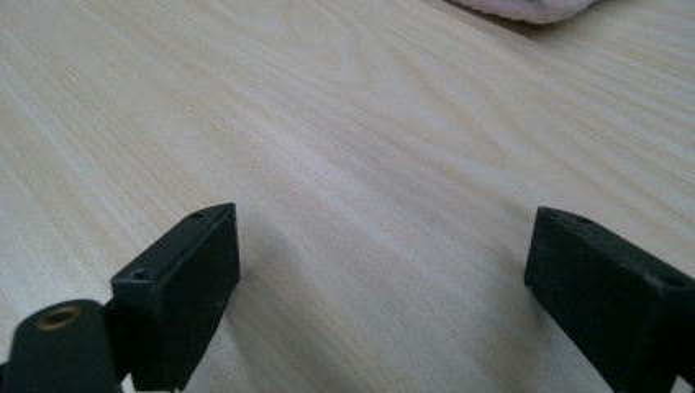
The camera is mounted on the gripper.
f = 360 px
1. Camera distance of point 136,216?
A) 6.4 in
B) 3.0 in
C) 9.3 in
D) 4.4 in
D)
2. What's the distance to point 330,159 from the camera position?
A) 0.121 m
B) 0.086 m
A)
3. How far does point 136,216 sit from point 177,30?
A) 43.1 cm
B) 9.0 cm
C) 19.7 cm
B)
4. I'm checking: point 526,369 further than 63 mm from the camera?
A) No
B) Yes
B)
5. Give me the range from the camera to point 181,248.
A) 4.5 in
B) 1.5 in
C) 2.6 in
C)
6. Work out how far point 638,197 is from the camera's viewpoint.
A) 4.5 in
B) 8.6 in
A)
